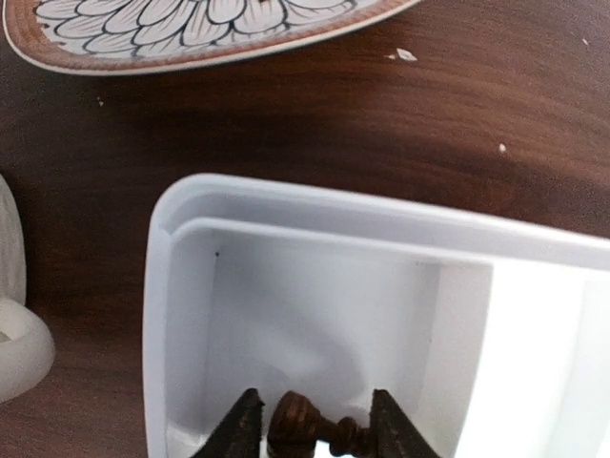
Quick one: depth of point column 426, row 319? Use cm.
approximately 10.6 centimetres
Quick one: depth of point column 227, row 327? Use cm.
approximately 10.1 centimetres
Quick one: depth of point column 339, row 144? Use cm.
approximately 11.0 centimetres
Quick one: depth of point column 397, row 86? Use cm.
approximately 11.2 centimetres
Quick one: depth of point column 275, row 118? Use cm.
approximately 10.9 centimetres
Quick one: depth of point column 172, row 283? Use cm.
approximately 6.6 centimetres
